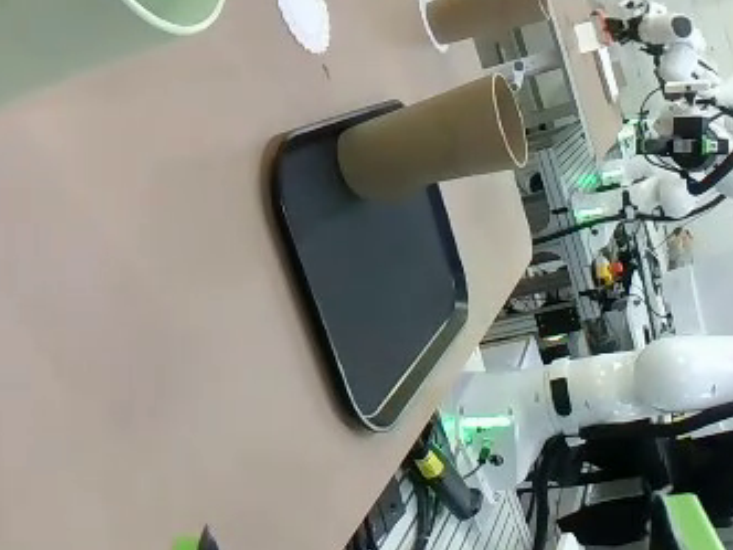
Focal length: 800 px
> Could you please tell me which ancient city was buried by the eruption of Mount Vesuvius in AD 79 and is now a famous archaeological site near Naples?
Pompeii
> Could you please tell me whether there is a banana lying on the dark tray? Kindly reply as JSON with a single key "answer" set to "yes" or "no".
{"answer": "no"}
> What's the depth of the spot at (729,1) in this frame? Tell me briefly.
Its depth is about 428.2 cm.
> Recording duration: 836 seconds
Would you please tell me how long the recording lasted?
836 seconds
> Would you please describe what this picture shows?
A tabletop is seen sideways with a brown cup on a dark tray, a white scalloped piece, another brown cup and a pale green container nearby, and white robot arms in the background.
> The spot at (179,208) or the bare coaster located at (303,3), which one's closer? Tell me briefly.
The nearer one is the spot at (179,208).
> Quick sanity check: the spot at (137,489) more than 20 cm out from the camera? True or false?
True.
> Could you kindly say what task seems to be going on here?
A robot seems to be arranging cups, a tray and coasters on a table.
